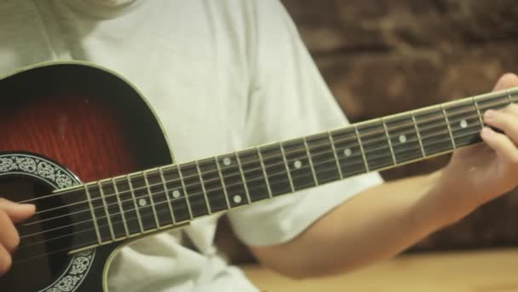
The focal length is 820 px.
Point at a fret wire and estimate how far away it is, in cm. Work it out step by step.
Location: (106, 209)
Edges: (98, 181), (114, 239)
Span in the image = √((114 − 98)² + (239 − 181)²) = 60 px
Actual span ≈ 5.4 cm
Distance from the camera = focal length × actual span / span in the image = 820 × 5.4 / 60 = 73.8 cm
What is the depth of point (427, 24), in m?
1.105
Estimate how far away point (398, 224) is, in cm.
85.1
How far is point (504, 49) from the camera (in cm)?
110.3
